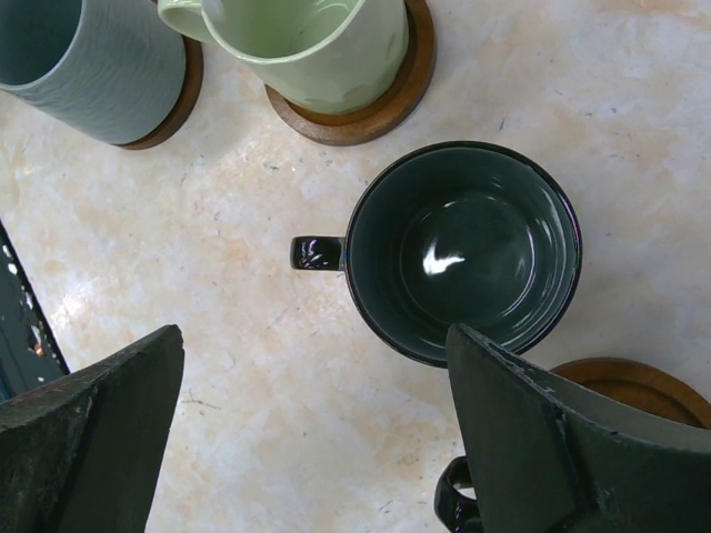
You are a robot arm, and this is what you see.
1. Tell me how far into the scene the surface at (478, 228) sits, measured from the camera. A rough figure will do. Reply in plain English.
Looks like 27 cm.
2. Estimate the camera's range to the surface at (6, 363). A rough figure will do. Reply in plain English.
Around 38 cm.
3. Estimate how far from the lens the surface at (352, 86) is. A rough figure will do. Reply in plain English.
The surface at (352, 86) sits about 25 cm away.
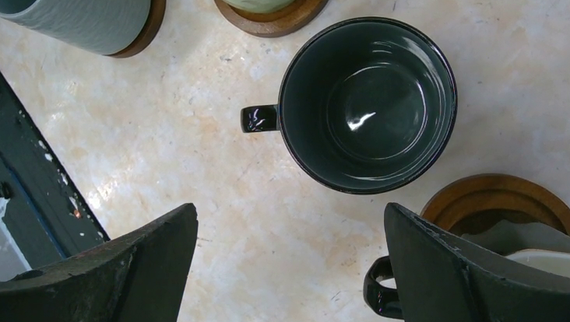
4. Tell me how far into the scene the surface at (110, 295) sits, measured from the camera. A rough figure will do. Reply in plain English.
Looks like 8 cm.
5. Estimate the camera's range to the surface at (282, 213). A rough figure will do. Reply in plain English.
Around 30 cm.
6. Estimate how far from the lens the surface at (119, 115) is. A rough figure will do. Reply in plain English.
The surface at (119, 115) sits about 35 cm away.
